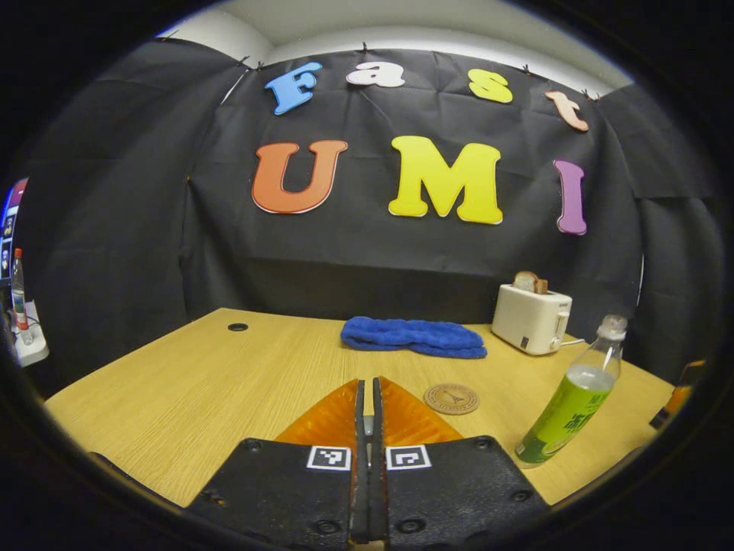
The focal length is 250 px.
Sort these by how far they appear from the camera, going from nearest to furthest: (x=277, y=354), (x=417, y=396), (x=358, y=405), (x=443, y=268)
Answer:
(x=358, y=405) → (x=417, y=396) → (x=277, y=354) → (x=443, y=268)

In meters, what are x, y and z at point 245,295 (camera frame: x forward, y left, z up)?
(0.692, 0.380, -0.067)

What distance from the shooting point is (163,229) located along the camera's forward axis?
57.4 cm

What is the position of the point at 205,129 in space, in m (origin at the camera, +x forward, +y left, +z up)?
(0.631, 0.628, 0.653)

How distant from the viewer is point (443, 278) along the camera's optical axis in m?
0.63

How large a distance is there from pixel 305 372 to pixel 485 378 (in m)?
0.31

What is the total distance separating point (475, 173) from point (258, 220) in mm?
663

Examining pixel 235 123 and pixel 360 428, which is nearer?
pixel 360 428

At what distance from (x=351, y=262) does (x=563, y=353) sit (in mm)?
620

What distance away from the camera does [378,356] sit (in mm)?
457

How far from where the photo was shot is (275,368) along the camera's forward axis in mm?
373

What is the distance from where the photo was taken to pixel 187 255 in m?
0.66

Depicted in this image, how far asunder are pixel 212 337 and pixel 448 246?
0.64 metres

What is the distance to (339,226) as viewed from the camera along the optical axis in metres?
0.66

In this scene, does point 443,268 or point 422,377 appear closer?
point 422,377

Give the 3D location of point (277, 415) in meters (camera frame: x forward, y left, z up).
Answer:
(0.246, 0.113, -0.201)

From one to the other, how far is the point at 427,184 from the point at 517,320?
0.47 meters

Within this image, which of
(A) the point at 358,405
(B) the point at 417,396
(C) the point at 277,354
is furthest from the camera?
(C) the point at 277,354

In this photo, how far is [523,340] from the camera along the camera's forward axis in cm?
45.5

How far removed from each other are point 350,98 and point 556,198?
31.15 inches

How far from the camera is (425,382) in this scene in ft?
1.18

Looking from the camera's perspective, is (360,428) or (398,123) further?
(398,123)

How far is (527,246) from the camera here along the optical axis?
1.955 ft
